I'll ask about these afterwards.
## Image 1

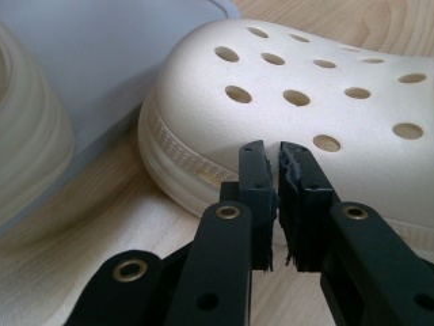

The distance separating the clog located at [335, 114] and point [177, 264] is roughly 7 centimetres.
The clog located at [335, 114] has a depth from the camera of 10 centimetres.
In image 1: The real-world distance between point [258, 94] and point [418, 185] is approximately 6 centimetres.
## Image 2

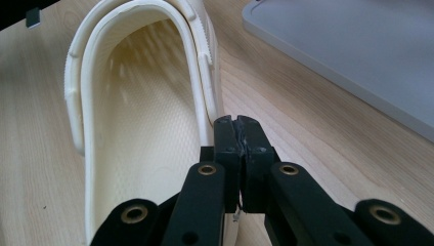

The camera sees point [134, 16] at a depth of 11 centimetres.
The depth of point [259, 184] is 8 centimetres.
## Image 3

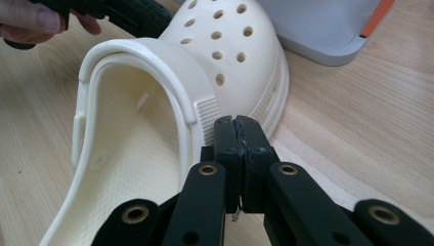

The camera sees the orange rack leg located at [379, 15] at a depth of 18 centimetres.
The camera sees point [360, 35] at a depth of 19 centimetres.
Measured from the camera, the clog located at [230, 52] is 14 centimetres away.
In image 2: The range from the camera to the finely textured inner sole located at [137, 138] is 18 centimetres.
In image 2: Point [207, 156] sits 8 centimetres from the camera.
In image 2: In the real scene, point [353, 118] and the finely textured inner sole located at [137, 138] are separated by 17 centimetres, point to point.
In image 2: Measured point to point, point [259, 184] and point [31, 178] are 22 centimetres apart.
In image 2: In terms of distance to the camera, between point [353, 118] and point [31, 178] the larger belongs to point [31, 178].
